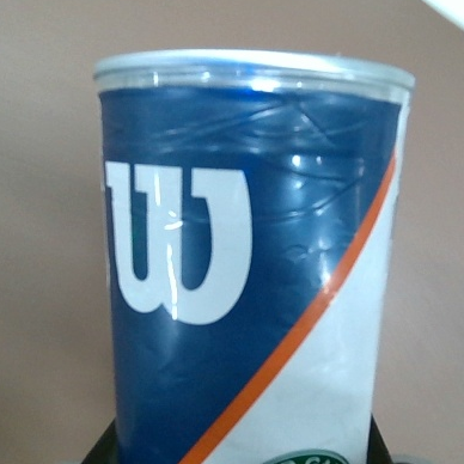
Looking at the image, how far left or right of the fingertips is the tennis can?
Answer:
0.5 centimeters right or so.
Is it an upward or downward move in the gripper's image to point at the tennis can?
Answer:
Move the hand up.
